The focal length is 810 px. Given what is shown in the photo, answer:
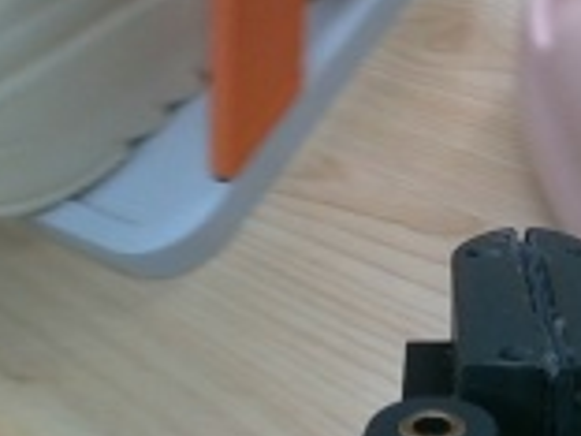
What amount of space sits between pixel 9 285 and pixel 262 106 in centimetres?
9.4

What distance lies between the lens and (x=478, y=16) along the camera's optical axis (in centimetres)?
25.5

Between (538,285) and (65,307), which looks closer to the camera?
(538,285)

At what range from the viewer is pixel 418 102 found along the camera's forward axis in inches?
9.54

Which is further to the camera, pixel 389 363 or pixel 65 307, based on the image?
pixel 65 307

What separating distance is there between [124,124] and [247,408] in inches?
3.64

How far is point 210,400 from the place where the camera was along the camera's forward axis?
20.7 cm

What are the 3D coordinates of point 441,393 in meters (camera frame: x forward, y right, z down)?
(0.088, 0.017, 0.019)

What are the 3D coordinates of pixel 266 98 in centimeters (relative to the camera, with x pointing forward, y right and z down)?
(23.1, -0.6, -3.3)

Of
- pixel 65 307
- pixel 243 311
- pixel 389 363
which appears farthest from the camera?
pixel 65 307

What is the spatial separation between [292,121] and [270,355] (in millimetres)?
72

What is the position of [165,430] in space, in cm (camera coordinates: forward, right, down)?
(20.7, -3.0, 5.2)

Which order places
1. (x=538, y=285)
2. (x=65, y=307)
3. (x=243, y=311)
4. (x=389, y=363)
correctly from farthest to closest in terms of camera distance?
(x=65, y=307) > (x=243, y=311) > (x=389, y=363) > (x=538, y=285)

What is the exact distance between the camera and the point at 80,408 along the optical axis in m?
0.222

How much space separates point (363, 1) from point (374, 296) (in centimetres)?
10.2

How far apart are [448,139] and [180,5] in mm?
85

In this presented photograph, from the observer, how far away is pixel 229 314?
22.1 cm

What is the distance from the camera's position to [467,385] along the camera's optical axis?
0.254ft

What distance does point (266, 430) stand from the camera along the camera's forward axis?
0.196 meters

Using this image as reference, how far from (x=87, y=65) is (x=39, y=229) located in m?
0.060

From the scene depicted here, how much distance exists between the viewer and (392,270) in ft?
0.689

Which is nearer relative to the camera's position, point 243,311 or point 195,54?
point 243,311

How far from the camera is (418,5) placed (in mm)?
268
